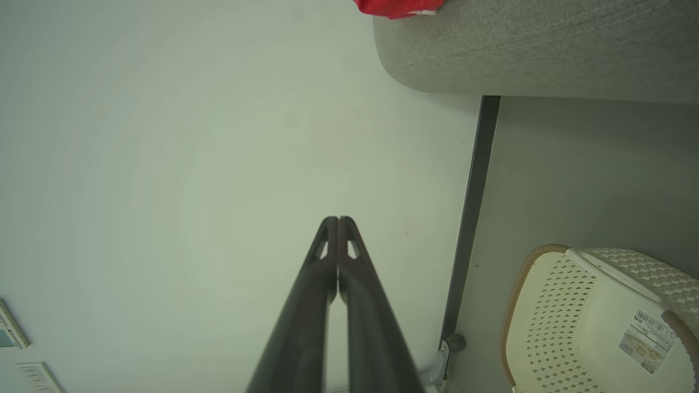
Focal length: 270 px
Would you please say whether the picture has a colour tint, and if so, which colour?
Yes, a slight greenish tint.
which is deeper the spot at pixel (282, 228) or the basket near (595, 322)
the spot at pixel (282, 228)
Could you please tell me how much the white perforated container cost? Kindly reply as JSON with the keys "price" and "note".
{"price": null, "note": "Sorry, the price can't be told from the photo."}
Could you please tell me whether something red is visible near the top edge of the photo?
Yes, there is.
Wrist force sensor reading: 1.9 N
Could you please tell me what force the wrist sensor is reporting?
1.9 N
